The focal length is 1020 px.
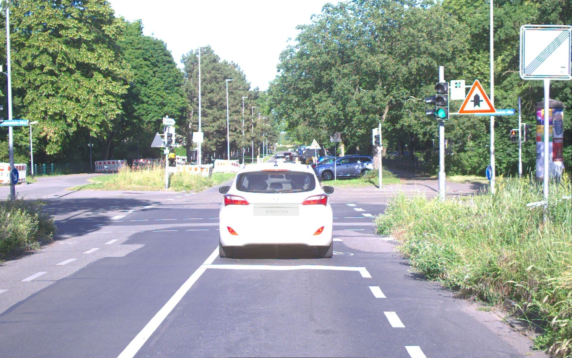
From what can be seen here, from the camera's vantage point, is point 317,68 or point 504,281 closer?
point 504,281

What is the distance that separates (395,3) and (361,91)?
562 cm

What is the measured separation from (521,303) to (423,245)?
4.02m

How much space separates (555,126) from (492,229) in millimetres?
39694

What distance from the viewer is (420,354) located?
27.5 ft

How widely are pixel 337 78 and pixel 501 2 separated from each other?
14715 millimetres

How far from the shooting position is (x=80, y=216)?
27.8 m

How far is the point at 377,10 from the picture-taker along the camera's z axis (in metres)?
58.8

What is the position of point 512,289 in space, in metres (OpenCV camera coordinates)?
(2.40, 1.19, 10.71)

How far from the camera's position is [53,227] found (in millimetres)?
20874

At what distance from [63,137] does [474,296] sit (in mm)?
69134

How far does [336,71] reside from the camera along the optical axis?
2249 inches

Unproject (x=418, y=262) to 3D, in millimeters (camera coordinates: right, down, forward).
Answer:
(1746, 1128, 13257)

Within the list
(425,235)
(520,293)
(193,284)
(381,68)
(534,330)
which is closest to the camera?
(534,330)

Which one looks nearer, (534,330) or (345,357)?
(345,357)

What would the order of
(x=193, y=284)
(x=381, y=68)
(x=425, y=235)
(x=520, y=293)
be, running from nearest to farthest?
(x=520, y=293), (x=193, y=284), (x=425, y=235), (x=381, y=68)

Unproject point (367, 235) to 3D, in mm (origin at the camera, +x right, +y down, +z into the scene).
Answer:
(1683, 1213, 20686)

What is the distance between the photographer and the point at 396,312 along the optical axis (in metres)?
10.7

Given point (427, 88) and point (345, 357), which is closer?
point (345, 357)

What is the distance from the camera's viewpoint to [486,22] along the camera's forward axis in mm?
61162

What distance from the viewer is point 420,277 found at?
13691mm

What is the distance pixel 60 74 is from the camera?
7927 cm

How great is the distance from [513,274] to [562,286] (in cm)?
198
